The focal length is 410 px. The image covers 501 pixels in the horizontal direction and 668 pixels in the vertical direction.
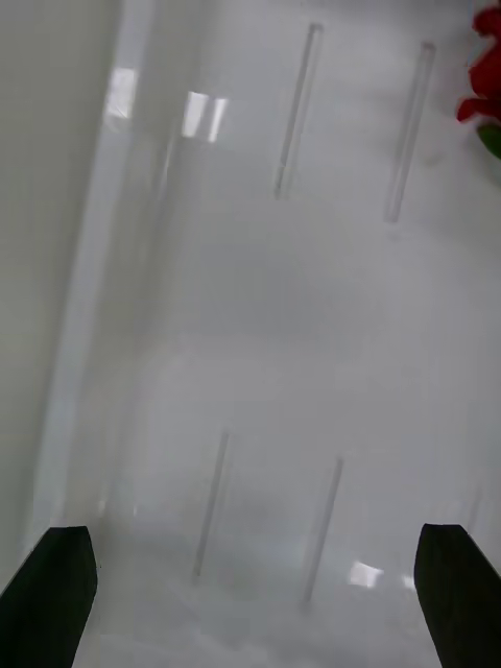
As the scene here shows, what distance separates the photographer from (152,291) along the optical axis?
0.620ft

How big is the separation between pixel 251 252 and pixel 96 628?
0.20 metres

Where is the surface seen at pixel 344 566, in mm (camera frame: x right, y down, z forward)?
(45, 103, 182)

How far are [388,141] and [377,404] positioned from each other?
11.5 centimetres

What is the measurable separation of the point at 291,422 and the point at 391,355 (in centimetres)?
5.3

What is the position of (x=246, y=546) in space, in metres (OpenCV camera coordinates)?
(0.001, 0.098, 0.189)

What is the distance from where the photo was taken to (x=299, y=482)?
0.18 meters

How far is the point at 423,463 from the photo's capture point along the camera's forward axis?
178 mm

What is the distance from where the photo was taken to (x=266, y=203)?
18.3 centimetres

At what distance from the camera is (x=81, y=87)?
18.8 centimetres

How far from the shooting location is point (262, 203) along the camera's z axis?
183 mm

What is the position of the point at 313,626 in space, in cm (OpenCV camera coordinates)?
(3.1, 13.3, 18.5)

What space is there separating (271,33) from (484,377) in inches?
6.95

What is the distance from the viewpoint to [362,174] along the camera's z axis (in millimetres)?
178

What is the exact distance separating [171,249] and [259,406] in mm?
82

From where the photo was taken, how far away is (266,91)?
181 millimetres

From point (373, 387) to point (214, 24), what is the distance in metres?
0.18

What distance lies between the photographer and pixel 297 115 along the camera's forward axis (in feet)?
0.59
